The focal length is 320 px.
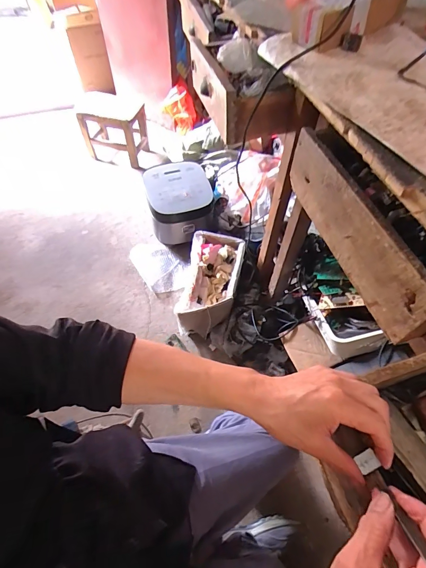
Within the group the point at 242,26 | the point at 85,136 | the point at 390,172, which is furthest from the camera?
the point at 85,136

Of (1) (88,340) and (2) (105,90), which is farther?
(2) (105,90)

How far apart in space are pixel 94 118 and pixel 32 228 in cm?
53.8

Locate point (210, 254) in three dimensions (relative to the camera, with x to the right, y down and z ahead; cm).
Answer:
(-0.8, -10.6, 113.2)

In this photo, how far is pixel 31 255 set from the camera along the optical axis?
1276 millimetres

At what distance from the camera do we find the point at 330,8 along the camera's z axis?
22.21 inches

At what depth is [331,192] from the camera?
550 mm

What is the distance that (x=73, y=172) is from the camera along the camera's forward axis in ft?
5.43

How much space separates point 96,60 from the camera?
1.41m

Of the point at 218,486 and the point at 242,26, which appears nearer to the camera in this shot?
the point at 218,486

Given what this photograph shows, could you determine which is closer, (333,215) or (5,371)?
(5,371)

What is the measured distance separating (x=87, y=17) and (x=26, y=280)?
1.10 m

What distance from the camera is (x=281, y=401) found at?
12.61 inches

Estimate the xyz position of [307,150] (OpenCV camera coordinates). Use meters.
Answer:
(0.173, -0.246, 0.588)

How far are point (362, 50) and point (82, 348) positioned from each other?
698mm

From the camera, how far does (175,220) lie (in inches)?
46.91

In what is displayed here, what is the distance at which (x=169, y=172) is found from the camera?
122.8 centimetres

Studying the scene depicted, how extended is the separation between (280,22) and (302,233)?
497mm

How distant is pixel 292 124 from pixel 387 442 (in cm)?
67.1

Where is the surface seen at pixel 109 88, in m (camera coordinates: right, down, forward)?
(-0.490, -0.931, 1.523)

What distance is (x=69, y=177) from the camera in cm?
167.8

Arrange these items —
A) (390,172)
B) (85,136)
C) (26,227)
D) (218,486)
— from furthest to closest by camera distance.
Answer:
1. (85,136)
2. (26,227)
3. (218,486)
4. (390,172)

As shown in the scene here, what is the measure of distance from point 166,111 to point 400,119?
134.3 centimetres
